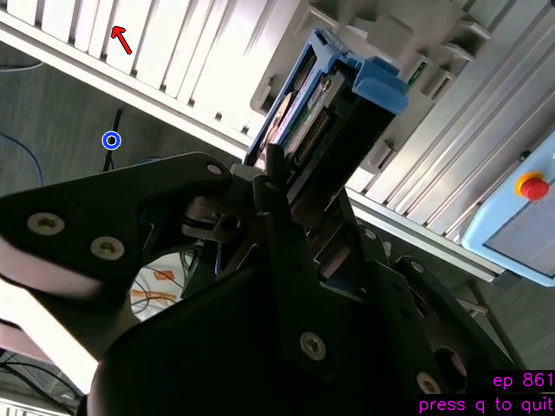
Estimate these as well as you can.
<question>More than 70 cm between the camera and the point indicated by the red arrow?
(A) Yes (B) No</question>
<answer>B</answer>
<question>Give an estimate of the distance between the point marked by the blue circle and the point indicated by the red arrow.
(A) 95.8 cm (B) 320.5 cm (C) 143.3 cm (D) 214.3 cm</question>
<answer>A</answer>
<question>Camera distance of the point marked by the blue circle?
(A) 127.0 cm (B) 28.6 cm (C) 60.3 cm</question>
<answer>A</answer>
